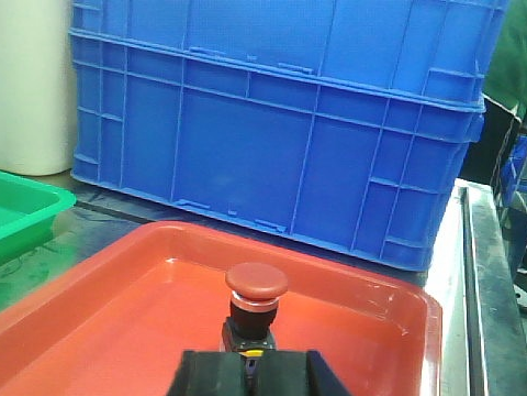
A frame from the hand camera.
Q1. Could a parallel gripper set to 3 inches close around the blue crate at (346, 171)? (yes/no)
A1. No.

Q2. If you measured the blue crate at (346, 171) with a tape, what would you get along its longest side? In inches, please.
A2. ~15.6 inches.

Q3. Where along the depth axis is the blue crate at (346, 171), counting from the camera? In inches, please.
A3. ~20.5 inches.

